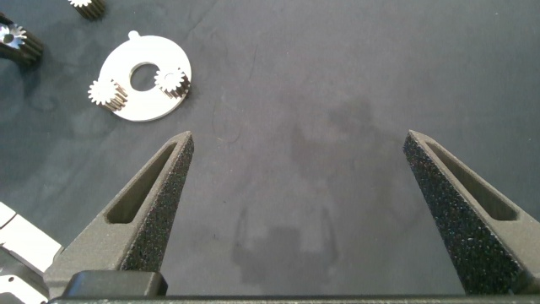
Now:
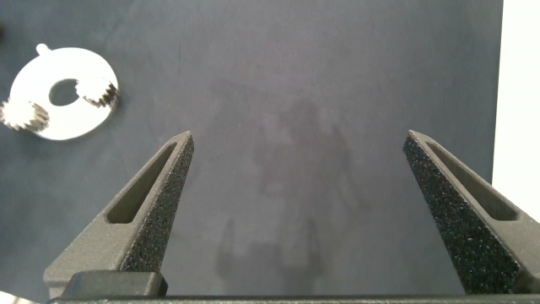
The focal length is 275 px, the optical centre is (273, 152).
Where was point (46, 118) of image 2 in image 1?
[125, 100]
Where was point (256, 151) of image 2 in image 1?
[311, 172]
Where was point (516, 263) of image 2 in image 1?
on the gripper
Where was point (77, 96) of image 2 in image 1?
[154, 84]
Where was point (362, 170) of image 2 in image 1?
[421, 218]
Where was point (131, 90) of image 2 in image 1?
[202, 86]
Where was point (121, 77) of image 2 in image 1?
[195, 71]
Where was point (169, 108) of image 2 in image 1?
[234, 110]
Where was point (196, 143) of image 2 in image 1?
[253, 152]
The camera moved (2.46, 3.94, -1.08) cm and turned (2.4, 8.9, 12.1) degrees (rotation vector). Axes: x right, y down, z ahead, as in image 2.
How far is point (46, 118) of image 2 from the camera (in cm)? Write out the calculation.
In image 1: (125, 100)
Lens distortion: small
Corrected for the turn = (125, 100) rotated by (-2.4, -8.9, -12.1) degrees = (58, 147)
Disparity in y = 147 - 118 = 29 px
Pixels from centre = 147 - 152 = -5 px
Depth = (focal length · move down - pixels from centre · move ahead) / disparity = (275 · 3.94 - (-5) · (-1.08)) / 29 = (1083.5 - 5.4) / 29 = 1078.1 / 29 = 37.2 cm
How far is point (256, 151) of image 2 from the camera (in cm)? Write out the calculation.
In image 1: (311, 172)
Lens distortion: small
Corrected for the turn = (311, 172) rotated by (-2.4, -8.9, -12.1) degrees = (273, 179)
Disparity in y = 179 - 151 = 28 px
Pixels from centre = 179 - 152 = 27 px
Depth = (focal length · move down - pixels from centre · move ahead) / disparity = (275 · 3.94 - 27 · (-1.08)) / 28 = (1083.5 - (-29.16)) / 28 = 1112.66 / 28 = 39.7 cm
